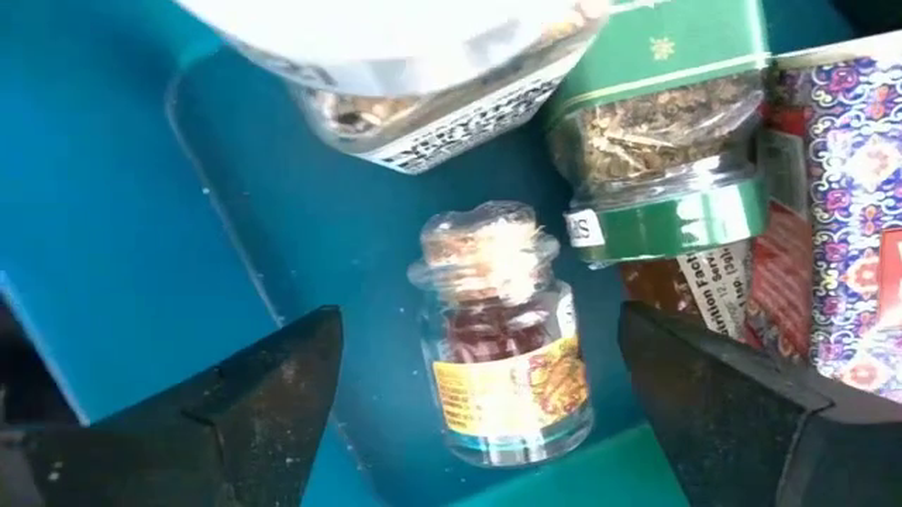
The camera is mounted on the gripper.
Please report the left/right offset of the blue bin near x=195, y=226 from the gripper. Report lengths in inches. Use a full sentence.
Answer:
In the left-right direction, the blue bin near x=195, y=226 is displaced from the claw by 3.3 inches left.
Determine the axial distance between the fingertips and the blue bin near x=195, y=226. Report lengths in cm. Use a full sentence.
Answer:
Only counting the approach direction, the blue bin near x=195, y=226 is forward of the fingertip plane by 3.1 centimetres.
